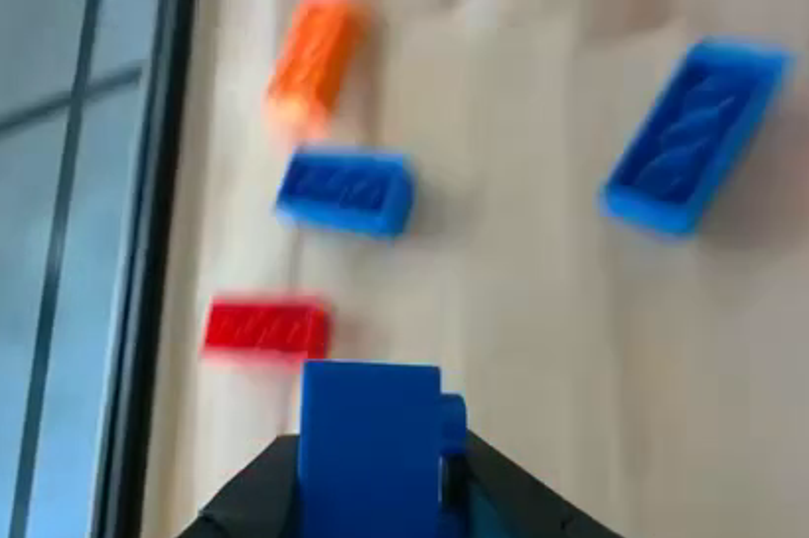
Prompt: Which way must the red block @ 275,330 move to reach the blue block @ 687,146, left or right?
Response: Right.

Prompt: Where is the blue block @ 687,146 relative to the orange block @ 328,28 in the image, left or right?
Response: Right.

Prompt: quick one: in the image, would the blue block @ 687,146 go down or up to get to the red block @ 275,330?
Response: Down.

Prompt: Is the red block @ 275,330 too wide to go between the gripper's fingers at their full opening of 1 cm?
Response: Yep.

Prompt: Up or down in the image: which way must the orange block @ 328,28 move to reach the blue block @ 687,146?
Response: Down.

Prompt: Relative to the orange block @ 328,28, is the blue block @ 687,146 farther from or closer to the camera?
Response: Closer.

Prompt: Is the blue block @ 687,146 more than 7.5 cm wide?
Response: Nope.

